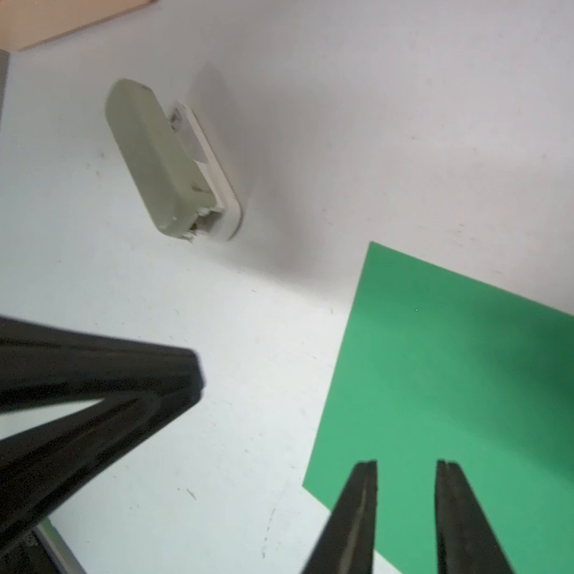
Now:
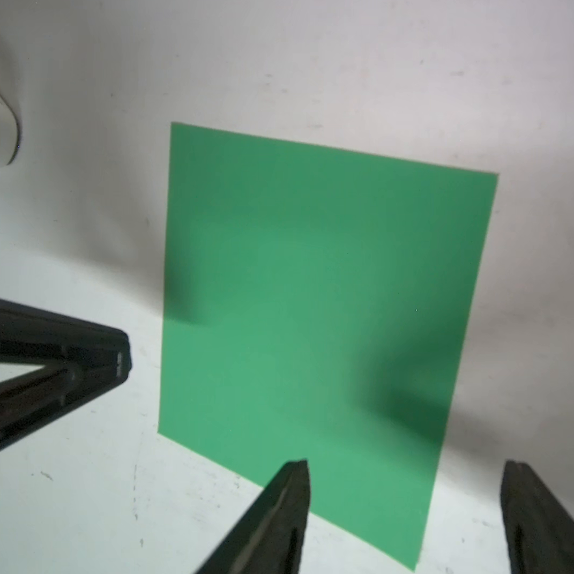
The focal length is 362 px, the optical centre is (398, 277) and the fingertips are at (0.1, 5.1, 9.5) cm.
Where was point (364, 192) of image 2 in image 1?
[533, 335]
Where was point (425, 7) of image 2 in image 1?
out of view
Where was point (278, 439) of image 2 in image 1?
[416, 525]
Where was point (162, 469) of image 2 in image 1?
[298, 519]
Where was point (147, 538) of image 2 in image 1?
out of view
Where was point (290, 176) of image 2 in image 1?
[466, 306]
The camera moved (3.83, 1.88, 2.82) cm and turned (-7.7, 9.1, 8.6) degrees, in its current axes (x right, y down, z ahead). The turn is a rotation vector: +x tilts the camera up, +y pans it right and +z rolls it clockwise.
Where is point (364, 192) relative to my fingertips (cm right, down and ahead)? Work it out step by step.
Same point in image 1: (533, 335)
Lens distortion: small
Corrected for the turn = (533, 335) rotated by (7.7, -9.1, -8.6) degrees = (473, 269)
Disparity in x = 473 − 364 = 109 px
Pixels from centre = 473 − 398 = 75 px
Depth = (focal length × move right − pixels from centre × move ahead) / disparity = (362 × 3.83 − 75 × 2.82) / 109 = (1386.46 − 211.5) / 109 = 1174.96 / 109 = 10.8 cm
Right of the camera = (x − centre x) × depth / focal length = (364 − 398) × 10.8 / 362 = -1.0 cm
Down from the camera = (y − centre y) × depth / focal length = (192 − 277) × 10.8 / 362 = -2.5 cm
Offset = (right, down, depth) − fingertips = (-1.0, -2.5, 10.8) − (0.1, 5.1, 9.5) = (-1.1, -7.6, 1.3) cm
Between the fingers? no
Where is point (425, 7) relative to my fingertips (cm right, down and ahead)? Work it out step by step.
Same point in image 1: out of view, so can't triangulate
Estimated depth ≈ 9.5 cm
Right of the camera ≈ 0.7 cm
Down from the camera ≈ -6.6 cm
Offset = (right, down, depth) − fingertips = (0.7, -6.6, 9.5) − (0.1, 5.1, 9.5) = (0.6, -11.7, 0.0) cm
Between the fingers? no
